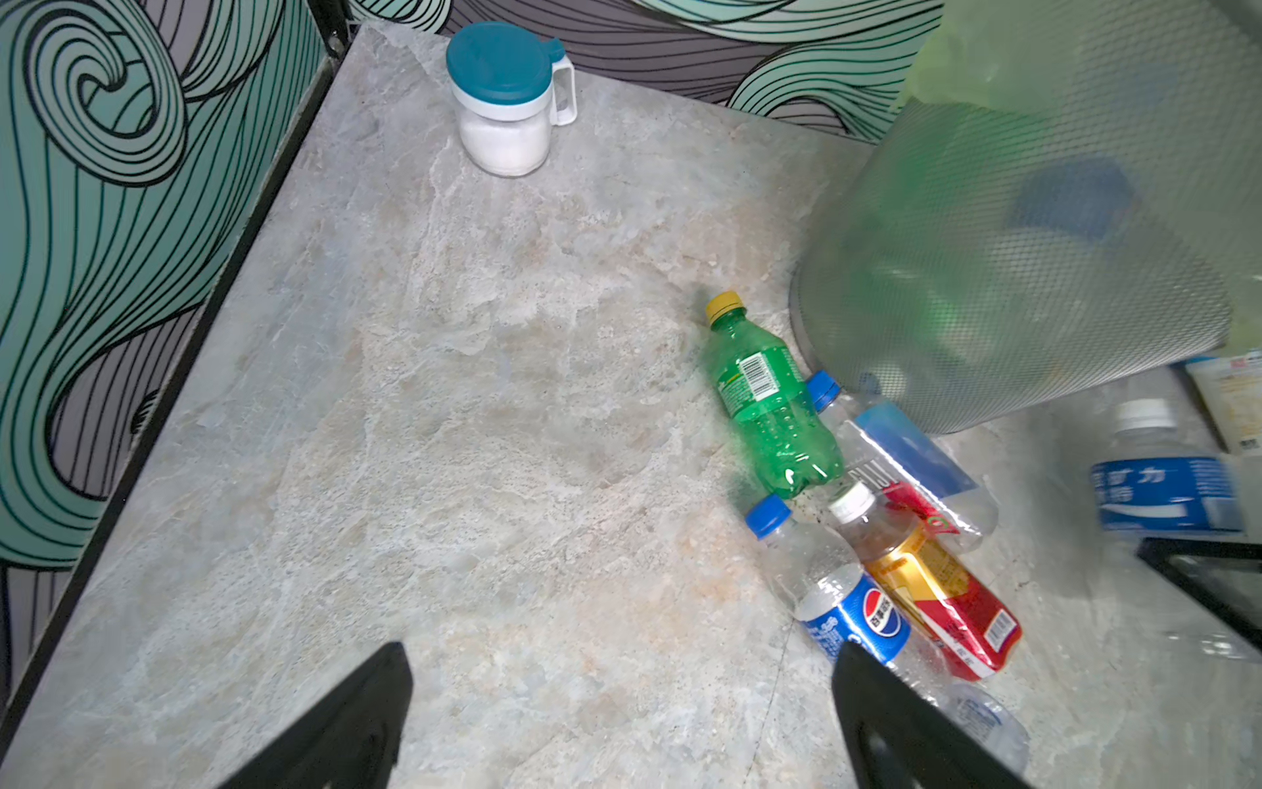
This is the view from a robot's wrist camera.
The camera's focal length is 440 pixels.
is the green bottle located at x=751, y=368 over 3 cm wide Yep
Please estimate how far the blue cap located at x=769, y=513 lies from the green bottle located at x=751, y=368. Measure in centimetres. 9.9 cm
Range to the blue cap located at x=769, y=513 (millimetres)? 313 mm
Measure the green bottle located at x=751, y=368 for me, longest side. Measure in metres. 0.154 m
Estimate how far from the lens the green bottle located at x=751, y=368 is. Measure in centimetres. 32.9 cm
